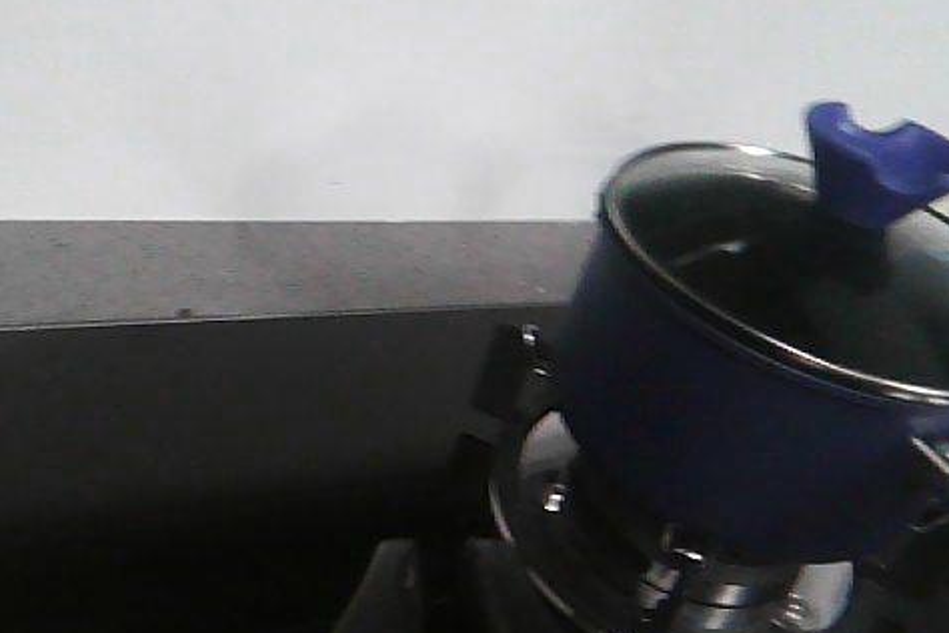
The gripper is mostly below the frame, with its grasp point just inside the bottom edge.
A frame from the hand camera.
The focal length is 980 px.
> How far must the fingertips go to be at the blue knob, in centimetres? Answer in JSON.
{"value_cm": 27.7}
